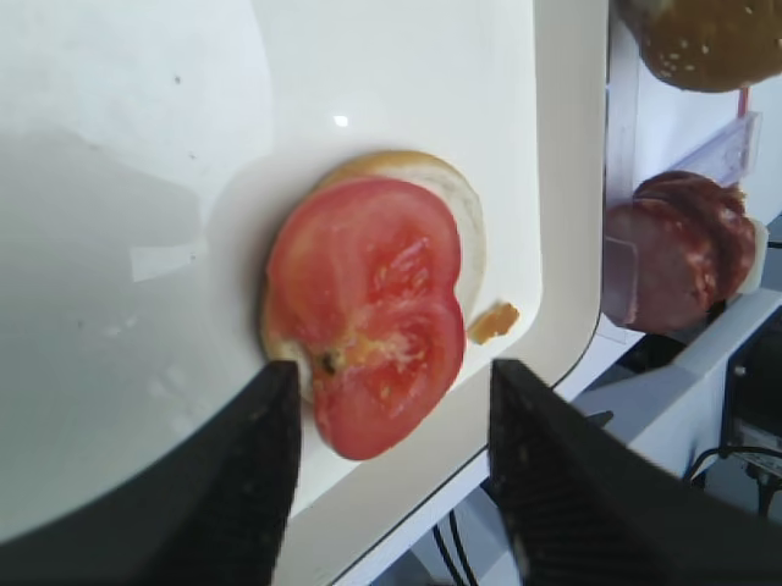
**Question:** Measure the width of the tomato slice at (367, 313) from the image. I need it in mm. Leave out the unit.
**Answer:** 59

**Question:** Camera-to-small orange crumb at (494, 321) range? I need it in mm. Leave out the unit.
**Answer:** 247

**Question:** Quick one: depth of the tomato slice at (367, 313)? I need it in mm. Leave out the unit.
**Answer:** 162

**Question:** Give the 3D distance separating the tomato slice at (367, 313) and the small orange crumb at (494, 321). I need it in mm. Leave out the unit.
**Answer:** 99

